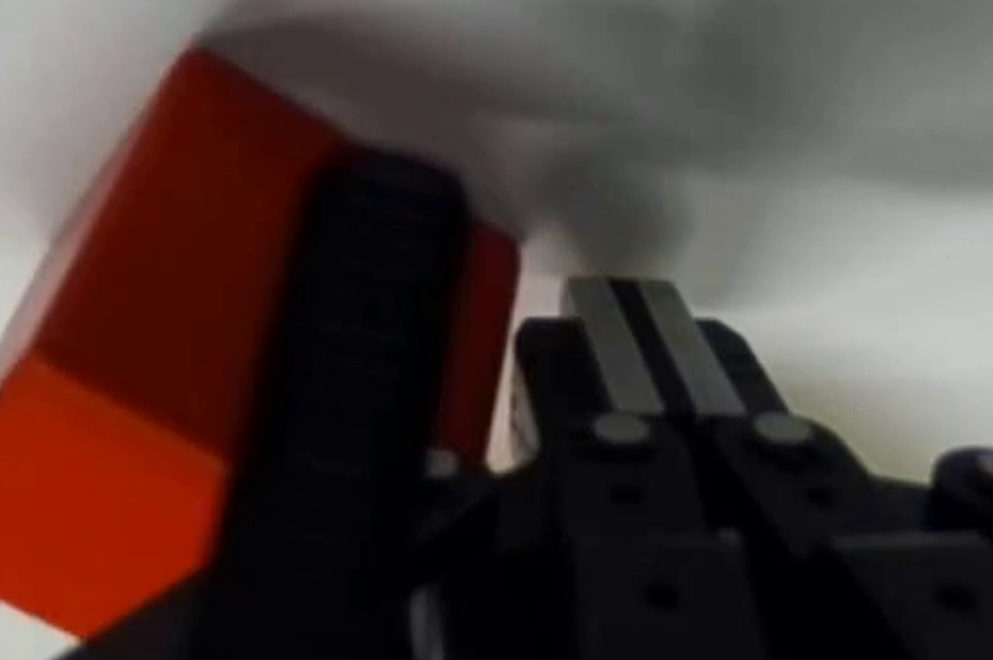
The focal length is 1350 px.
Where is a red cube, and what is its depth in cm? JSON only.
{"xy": [85, 492], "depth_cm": 14.3}
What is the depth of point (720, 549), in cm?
9.9
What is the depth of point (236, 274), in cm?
14.8
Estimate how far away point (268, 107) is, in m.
0.16
